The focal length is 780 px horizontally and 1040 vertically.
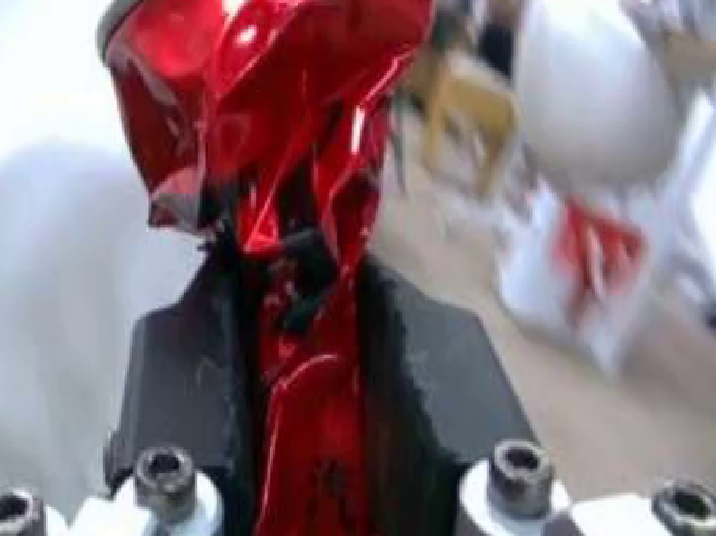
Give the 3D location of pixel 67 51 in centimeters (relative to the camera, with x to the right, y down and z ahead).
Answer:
(-9.3, -5.3, 23.7)

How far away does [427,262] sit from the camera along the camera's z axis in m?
2.531

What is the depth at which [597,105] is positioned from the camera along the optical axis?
263.4 cm

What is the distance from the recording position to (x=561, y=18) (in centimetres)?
266.9

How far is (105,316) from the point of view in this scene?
24.0 cm

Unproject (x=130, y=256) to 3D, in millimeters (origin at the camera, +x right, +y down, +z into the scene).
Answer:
(-72, -3, 240)

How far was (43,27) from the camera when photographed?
0.770 feet

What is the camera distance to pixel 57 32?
237 millimetres

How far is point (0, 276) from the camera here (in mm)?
224

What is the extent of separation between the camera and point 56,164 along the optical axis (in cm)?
22.7

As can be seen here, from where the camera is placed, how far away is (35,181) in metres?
0.225

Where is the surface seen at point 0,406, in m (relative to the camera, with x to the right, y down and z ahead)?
(-0.114, 0.033, 0.232)
